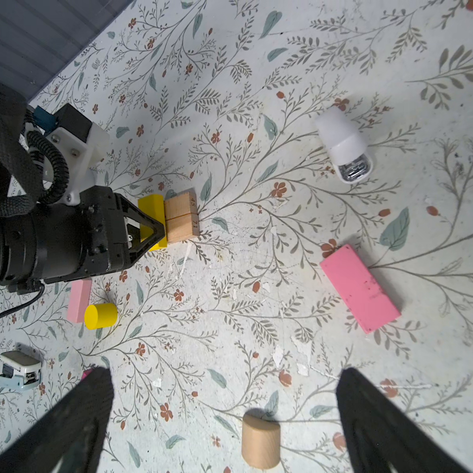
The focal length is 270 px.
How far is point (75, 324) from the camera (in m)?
0.415
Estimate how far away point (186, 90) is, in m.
0.356
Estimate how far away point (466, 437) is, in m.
0.174
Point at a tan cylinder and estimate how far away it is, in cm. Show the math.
Location: (261, 440)
Edges: (241, 438), (280, 439)
Apparent span = sqrt((280 - 241)**2 + (439 - 438)**2) = 39 px
Real span ~ 3.4 cm
Distance from the camera = focal length * real span / apparent span = 270 * 3.4 / 39 = 23.5 cm
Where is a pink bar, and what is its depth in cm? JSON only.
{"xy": [358, 287], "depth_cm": 20.5}
